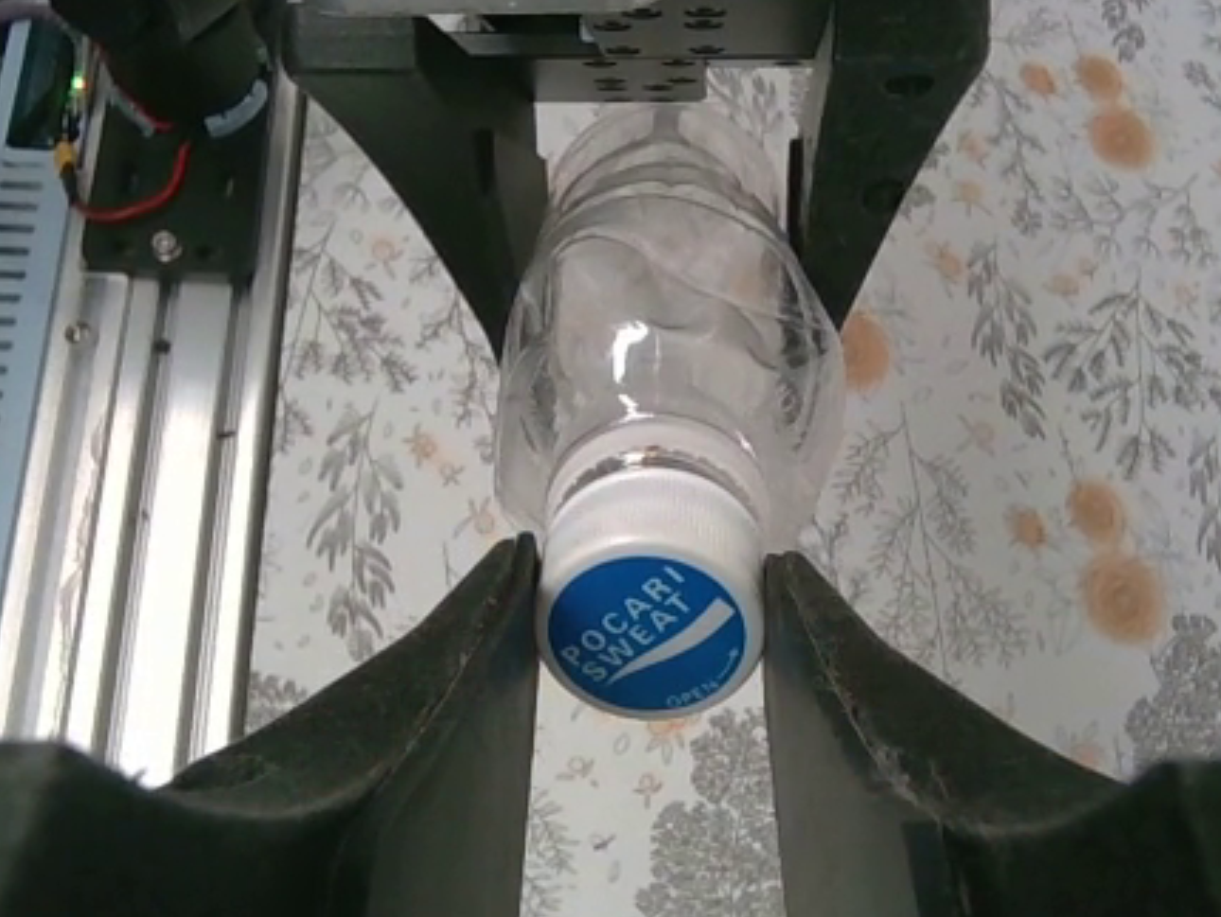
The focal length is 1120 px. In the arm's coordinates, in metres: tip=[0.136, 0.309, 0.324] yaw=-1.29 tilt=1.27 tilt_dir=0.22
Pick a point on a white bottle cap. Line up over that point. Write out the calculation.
White bottle cap: at (651, 555)
Going straight down, the gripper lands at: (654, 573)
Offset right in the image ≈ -0.003 m
Offset up in the image ≈ -0.002 m
Image right, in the arm's axes = (cos(yaw), sin(yaw)) = (cos(-1.29), sin(-1.29)) = (0.277, -0.961)
Image up, in the arm's axes = (-sin(yaw), cos(yaw)) = (0.961, 0.277)
Move = offset right · image right + offset up · image up = -0.003 · (0.277, -0.961) + (-0.002) · (0.961, 0.277) = (-0.003, 0.002) m
Goal = tip + move = (0.136, 0.309) + (-0.003, 0.002) = (0.133, 0.311) m
Length of the move = √((-0.003)² + 0.002²) = 0.004 m
Lined up before the move (within 0.02 m)? 0.004 < 0.02, so yes
